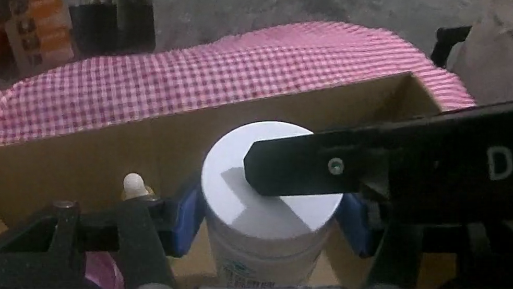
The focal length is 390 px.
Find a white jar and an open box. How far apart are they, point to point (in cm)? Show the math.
White jar: pixel (267, 234), depth ≈ 11.1 cm
Open box: pixel (69, 166), depth ≈ 20.1 cm
Difference across the image ≈ 11.7 cm
Depth difference = 20.1 − 11.1 = 9.0 cm
Distance = √(difference across the image² + depth difference²) = √(11.7² + 9.0²) = 14.8 cm
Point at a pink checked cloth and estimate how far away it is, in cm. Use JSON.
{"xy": [189, 72], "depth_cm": 38.7}
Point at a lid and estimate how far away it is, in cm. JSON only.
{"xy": [228, 176], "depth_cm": 12.7}
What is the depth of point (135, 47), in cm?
111.1
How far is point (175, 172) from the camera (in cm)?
24.1
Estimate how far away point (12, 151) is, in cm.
17.8
